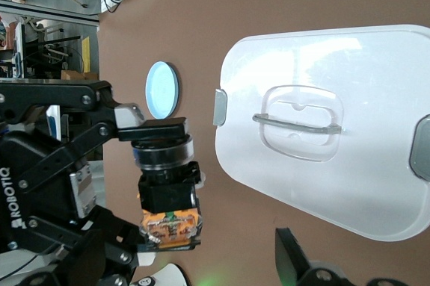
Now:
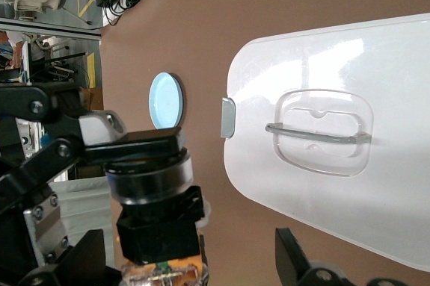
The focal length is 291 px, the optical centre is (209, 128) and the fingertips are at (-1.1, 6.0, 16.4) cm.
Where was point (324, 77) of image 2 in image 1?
[305, 75]
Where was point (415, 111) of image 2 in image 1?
[377, 108]
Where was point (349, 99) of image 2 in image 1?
[325, 95]
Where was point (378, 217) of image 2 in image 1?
[343, 196]
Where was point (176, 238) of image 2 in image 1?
[180, 196]
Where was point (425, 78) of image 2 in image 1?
[386, 80]
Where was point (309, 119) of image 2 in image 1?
[290, 111]
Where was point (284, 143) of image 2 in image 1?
[269, 131]
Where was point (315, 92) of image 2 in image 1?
[297, 88]
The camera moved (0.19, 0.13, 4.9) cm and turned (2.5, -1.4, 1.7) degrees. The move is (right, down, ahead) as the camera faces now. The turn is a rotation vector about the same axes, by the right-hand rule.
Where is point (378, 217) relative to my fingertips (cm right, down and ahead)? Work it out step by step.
Same point in image 1: (343, 196)
Lens distortion: small
Without the rotation = (343, 196) rotated by (-2.5, 1.4, -1.7) degrees = (355, 206)
Disparity in x = 355 - 378 = -23 px
Pixels from centre = 355 - 209 = 146 px
Depth = (focal length * move right - pixels from centre * move ahead) / disparity = (291 * 0.19 - 146 * 4.9) / (-23) = (55.29 - 715.4) / (-23) = -660.11 / (-23) = 28.7 cm
Right of the camera: about 16.9 cm
Down from the camera: about 8.9 cm
From the fingertips = (right, down, depth) - fingertips = (16.9, 8.9, 28.7) - (-1.1, 6.0, 16.4) = (18.0, 2.9, 12.3) cm
Between the fingers? no
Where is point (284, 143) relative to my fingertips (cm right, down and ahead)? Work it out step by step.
Same point in image 1: (269, 131)
Lens distortion: small
Without the rotation = (269, 131) rotated by (-2.5, 1.4, -1.7) degrees = (277, 142)
Disparity in x = 277 - 284 = -7 px, too small to triangulate
Estimated depth: about 37.7 cm
Right of the camera: about 9.8 cm
Down from the camera: about 1.8 cm
From the fingertips = (right, down, depth) - fingertips = (9.8, 1.8, 37.7) - (-1.1, 6.0, 16.4) = (10.9, -4.2, 21.3) cm
Between the fingers? no
